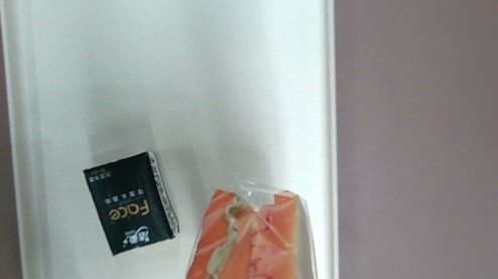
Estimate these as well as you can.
Is a finger opening of 2.5 cm too small for the small black packet? Answer yes or no.
Yes.

Which direction on screen, down or up, brings the small black packet to the tray seen at x=174, y=72?
Up.

Considering only horizontal position, should the tray seen at x=174, y=72 be moved right or left to be centred in the frame?
Right.

